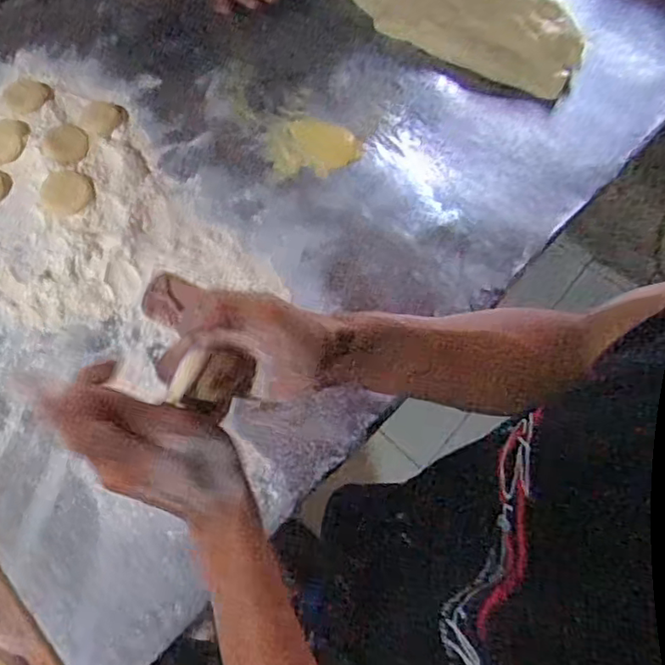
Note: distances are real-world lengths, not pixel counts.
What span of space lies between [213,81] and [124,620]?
52.2cm

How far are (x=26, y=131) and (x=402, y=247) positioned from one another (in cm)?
40.7

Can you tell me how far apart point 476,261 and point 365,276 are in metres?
0.11

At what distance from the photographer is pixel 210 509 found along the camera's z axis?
34.3cm

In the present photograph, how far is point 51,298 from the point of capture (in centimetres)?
48.8

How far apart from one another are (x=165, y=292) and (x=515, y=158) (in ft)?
1.54

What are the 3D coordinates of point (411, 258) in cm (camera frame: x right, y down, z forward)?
(7.0, -7.5, 57.6)

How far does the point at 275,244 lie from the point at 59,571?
1.070 ft

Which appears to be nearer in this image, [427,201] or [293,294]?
[293,294]

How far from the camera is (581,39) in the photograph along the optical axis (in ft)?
2.46

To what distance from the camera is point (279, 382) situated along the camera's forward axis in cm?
37.2

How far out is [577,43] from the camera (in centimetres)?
75.0

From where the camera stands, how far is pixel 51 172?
522 millimetres

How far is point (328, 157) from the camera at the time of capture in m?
0.61

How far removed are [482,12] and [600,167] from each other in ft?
0.79

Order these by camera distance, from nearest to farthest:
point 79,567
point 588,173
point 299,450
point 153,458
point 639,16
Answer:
point 153,458 < point 79,567 < point 299,450 < point 588,173 < point 639,16

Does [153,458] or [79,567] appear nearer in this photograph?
[153,458]

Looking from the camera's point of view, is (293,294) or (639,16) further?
(639,16)

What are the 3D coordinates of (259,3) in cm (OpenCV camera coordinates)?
(-8.8, -40.5, 66.5)

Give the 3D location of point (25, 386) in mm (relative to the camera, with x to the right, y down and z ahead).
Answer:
(-265, 47, 462)

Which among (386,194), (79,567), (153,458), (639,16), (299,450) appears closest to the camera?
(153,458)

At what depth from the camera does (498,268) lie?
0.59 metres

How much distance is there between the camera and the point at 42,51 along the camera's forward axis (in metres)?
0.59
